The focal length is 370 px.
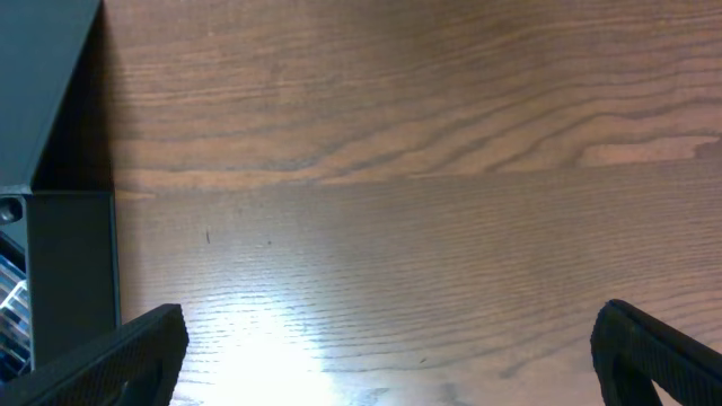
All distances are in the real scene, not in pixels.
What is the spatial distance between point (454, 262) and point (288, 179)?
0.519 feet

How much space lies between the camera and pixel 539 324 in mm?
315

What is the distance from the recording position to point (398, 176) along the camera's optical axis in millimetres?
312

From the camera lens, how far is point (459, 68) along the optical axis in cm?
30.9

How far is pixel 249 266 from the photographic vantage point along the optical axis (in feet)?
1.031

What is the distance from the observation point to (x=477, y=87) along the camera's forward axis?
12.17 inches

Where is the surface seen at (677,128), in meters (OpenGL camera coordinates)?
(0.274, 0.063, -0.310)

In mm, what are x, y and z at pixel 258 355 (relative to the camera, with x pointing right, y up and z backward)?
(-86, -134, -317)

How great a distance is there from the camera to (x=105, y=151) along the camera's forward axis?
0.311m

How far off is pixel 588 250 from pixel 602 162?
0.077 metres

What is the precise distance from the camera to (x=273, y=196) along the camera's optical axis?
12.29 inches

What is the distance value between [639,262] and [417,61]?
0.258 m

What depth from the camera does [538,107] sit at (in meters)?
0.310

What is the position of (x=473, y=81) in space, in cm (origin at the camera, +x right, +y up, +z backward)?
(9.8, 10.1, -30.9)

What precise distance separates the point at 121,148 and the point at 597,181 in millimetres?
409

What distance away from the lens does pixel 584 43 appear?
30.8 cm

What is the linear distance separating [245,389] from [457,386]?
0.185 metres

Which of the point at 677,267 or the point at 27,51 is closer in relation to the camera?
the point at 27,51

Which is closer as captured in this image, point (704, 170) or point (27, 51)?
point (27, 51)

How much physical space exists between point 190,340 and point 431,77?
0.279m
